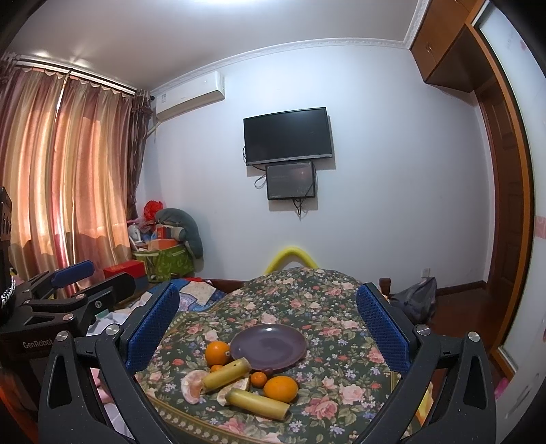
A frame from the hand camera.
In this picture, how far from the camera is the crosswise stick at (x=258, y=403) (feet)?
0.9 ft.
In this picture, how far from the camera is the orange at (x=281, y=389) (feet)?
1.0 ft.
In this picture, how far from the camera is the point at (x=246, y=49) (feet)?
5.2 ft.
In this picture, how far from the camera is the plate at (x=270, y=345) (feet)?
1.6 ft.
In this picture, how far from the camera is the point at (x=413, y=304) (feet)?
3.8 ft.
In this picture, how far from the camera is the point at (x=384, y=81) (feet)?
4.5 ft.
